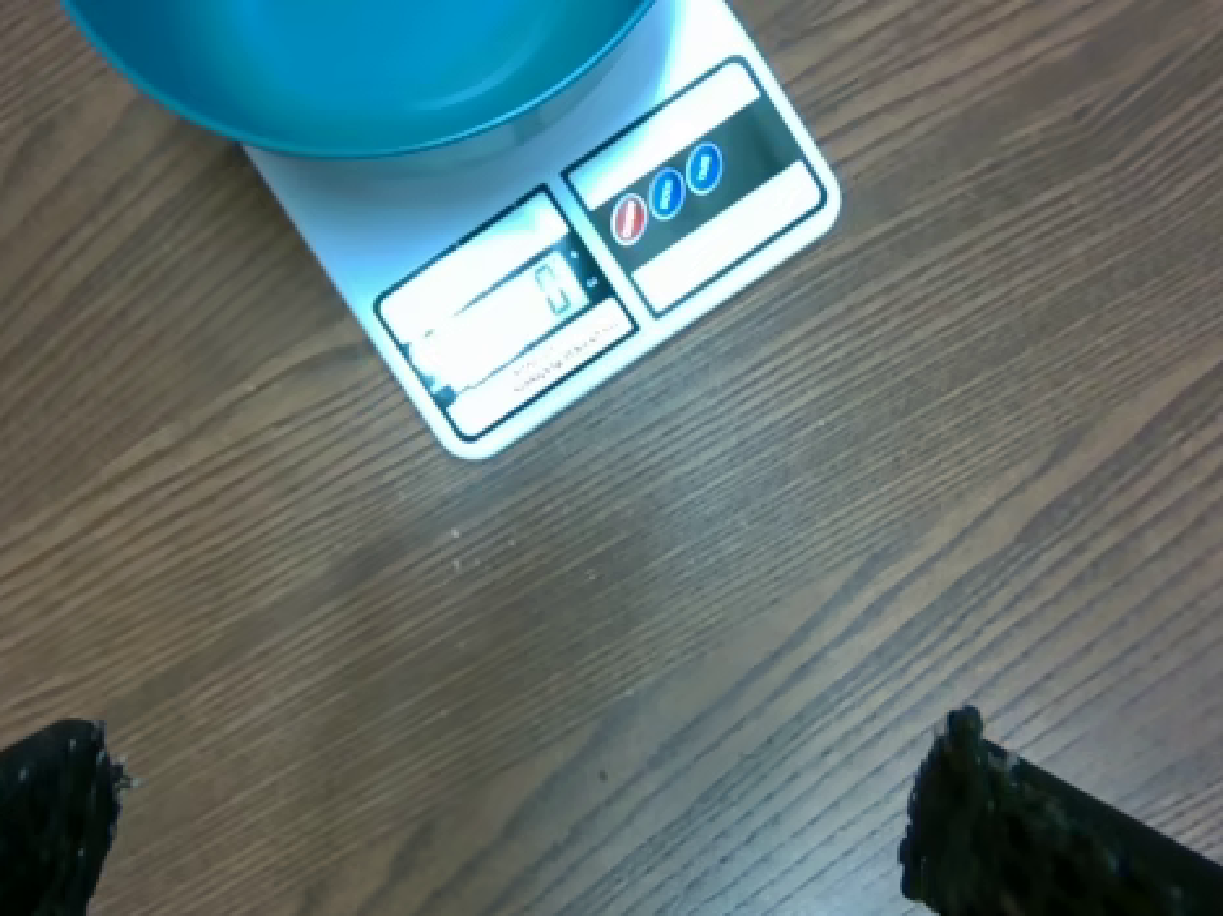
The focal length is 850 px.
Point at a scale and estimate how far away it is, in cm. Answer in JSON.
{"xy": [528, 259], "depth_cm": 27.0}
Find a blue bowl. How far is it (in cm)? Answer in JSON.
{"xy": [348, 79], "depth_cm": 25.7}
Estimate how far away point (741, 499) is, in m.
0.29
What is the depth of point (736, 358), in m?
0.29
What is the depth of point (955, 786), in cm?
8.9
